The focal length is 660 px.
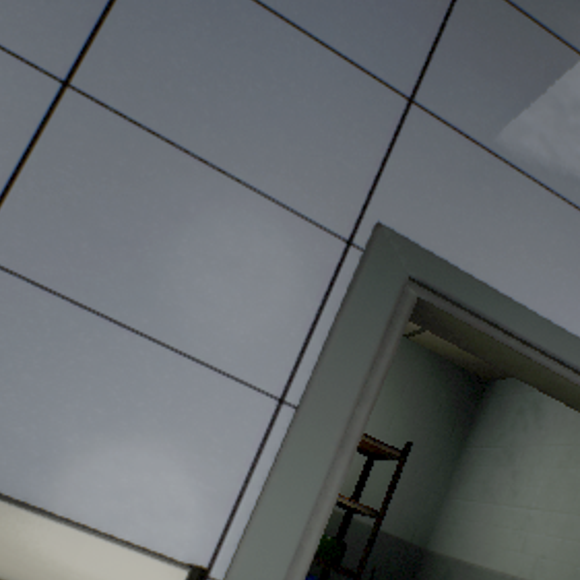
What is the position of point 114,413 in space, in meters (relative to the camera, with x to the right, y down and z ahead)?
(-0.43, 0.31, 1.63)

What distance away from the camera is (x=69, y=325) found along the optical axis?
165 centimetres

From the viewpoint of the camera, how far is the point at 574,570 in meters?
3.77

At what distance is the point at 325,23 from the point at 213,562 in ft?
5.00

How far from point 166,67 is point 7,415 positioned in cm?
98

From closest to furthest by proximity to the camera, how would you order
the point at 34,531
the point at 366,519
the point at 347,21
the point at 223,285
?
the point at 34,531, the point at 223,285, the point at 347,21, the point at 366,519

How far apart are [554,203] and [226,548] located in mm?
1455

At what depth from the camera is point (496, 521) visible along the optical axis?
15.8ft

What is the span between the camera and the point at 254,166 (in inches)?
74.0

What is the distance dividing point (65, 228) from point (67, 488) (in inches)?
24.9

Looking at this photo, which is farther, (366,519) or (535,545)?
(366,519)

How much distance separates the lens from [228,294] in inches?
69.8

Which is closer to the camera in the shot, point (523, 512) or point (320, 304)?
point (320, 304)

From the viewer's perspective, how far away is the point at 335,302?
1847mm

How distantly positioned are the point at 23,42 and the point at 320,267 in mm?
905

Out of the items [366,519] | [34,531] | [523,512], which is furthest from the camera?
[366,519]

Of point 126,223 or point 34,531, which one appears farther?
point 126,223

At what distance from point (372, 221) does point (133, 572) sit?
1135mm

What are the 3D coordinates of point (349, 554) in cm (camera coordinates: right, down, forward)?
(52, 229, 538)

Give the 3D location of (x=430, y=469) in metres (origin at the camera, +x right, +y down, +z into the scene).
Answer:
(1.28, 1.65, 5.75)

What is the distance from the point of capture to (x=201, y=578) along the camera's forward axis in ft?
5.05

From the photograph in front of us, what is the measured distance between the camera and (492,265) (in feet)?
6.59

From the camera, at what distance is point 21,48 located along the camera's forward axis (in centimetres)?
179
